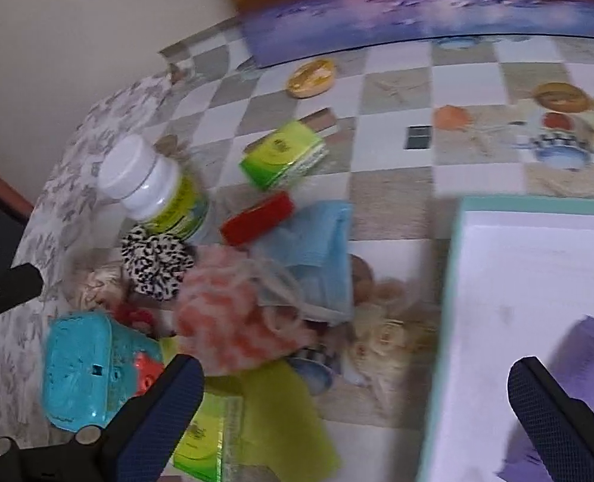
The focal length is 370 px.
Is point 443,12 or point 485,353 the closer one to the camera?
point 485,353

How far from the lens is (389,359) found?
20.5 centimetres

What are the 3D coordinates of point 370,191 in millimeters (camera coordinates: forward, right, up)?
(265, 54, 36)

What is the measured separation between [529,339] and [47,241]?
0.604 m

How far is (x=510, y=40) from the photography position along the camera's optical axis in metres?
0.281

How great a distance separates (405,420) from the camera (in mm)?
184

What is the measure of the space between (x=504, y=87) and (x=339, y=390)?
0.900ft

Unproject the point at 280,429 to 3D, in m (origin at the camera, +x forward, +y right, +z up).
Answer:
(0.208, -0.014, -0.118)

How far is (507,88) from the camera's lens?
25.5 centimetres

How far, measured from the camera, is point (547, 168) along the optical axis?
0.211 metres

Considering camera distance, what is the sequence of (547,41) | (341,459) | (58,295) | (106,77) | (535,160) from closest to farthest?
(341,459) → (535,160) → (547,41) → (58,295) → (106,77)

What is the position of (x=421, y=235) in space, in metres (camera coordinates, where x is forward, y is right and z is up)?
(0.232, 0.082, 0.004)

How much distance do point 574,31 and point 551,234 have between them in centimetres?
25.0

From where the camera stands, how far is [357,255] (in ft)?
0.806

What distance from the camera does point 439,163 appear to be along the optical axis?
0.822 feet

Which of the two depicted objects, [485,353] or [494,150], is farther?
[494,150]

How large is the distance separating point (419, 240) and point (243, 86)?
297 millimetres

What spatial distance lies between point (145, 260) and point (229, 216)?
8.4 cm

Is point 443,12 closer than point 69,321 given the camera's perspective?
No

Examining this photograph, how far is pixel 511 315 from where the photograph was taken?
181 mm

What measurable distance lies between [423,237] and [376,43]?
0.791 feet

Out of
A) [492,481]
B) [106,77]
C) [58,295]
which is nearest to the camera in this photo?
[492,481]

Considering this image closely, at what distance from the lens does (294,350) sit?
0.221 metres
